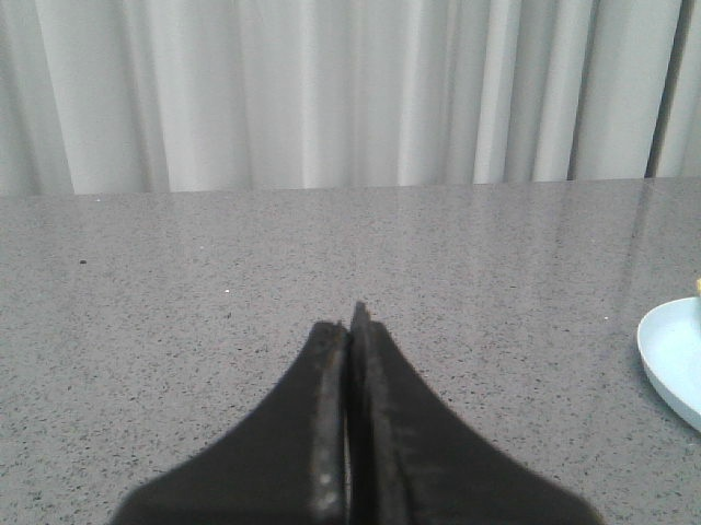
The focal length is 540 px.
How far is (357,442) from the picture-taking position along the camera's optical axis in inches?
3.80

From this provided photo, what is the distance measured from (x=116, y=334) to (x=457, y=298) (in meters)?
0.279

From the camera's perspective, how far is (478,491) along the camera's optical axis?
61 millimetres

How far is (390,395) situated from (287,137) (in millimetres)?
661

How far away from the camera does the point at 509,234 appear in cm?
58.7

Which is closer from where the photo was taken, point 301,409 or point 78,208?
point 301,409

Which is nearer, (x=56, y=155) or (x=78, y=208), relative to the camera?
(x=78, y=208)

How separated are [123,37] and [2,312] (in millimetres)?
382

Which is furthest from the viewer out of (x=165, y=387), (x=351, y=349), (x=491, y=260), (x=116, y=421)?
(x=491, y=260)

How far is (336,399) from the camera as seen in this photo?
0.283ft

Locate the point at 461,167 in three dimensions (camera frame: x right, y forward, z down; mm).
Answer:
(155, 758, -99)

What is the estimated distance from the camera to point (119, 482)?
0.961ft

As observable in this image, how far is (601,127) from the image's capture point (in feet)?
2.460

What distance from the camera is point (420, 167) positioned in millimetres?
742

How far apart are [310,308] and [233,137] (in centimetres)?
35.2

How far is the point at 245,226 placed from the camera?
61.7 cm

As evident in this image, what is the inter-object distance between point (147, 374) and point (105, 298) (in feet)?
0.423

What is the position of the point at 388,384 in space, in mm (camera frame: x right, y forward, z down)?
(6, 89, 24)

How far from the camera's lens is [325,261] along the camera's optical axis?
0.531 meters

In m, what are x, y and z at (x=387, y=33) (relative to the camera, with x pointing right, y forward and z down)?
(0.045, 0.674, -0.256)

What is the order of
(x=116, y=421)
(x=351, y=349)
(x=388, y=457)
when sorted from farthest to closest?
1. (x=116, y=421)
2. (x=351, y=349)
3. (x=388, y=457)

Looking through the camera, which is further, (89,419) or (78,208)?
(78,208)
